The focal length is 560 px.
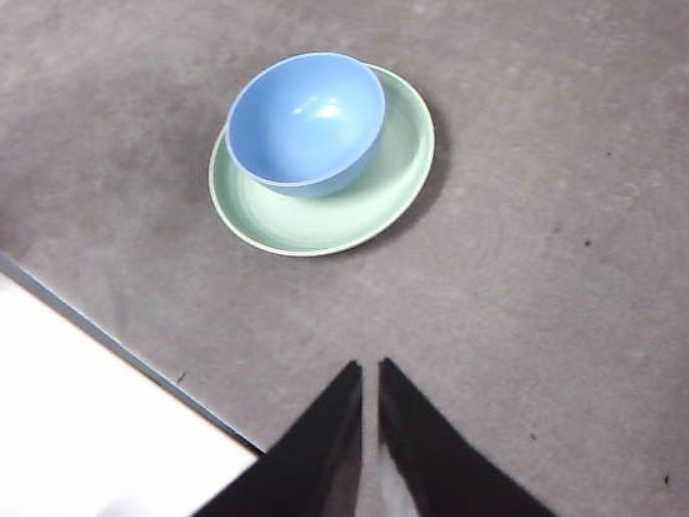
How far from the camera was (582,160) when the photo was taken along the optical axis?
0.45m

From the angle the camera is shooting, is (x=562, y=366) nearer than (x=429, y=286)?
Yes

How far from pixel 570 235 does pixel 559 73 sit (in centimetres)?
16.0

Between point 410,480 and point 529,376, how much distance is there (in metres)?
0.34

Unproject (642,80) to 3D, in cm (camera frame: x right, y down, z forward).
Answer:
(25.1, -15.0, 46.5)

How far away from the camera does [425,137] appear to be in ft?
1.54

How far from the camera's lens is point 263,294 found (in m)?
0.47

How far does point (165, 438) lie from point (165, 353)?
67 mm

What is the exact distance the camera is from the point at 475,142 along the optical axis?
1.572ft

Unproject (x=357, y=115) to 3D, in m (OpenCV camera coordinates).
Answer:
(0.011, -0.125, 0.490)

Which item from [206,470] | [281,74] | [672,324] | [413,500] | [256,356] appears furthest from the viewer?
[281,74]

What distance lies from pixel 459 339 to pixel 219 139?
0.28 m

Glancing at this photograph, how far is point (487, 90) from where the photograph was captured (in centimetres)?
49.9

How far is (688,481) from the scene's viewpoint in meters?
0.34

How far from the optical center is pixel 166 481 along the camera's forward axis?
0.42m

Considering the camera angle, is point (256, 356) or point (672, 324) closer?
point (672, 324)

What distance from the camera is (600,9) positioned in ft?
1.66

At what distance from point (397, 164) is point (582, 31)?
0.21 meters

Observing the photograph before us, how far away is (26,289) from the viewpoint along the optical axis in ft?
1.74

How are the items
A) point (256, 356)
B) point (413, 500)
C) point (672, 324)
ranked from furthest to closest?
point (256, 356)
point (672, 324)
point (413, 500)

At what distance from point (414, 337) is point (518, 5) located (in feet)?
1.12

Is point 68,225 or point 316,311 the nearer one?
point 316,311

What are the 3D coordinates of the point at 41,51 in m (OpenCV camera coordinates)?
(-0.353, -0.242, 0.671)
